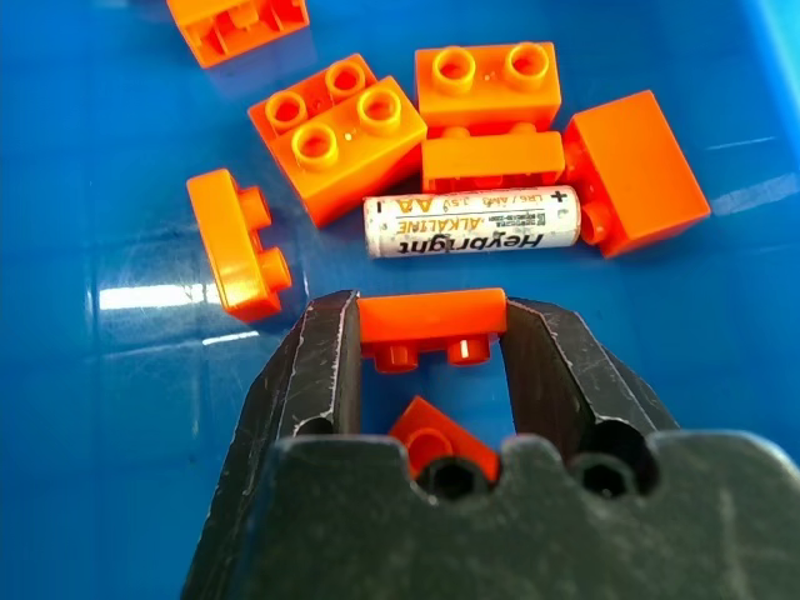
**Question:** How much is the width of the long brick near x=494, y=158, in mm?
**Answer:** 11 mm

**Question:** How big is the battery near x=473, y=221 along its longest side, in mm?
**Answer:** 46 mm

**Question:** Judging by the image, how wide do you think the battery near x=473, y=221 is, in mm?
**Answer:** 12 mm

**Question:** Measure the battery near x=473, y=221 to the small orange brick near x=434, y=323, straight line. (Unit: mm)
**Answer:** 23 mm

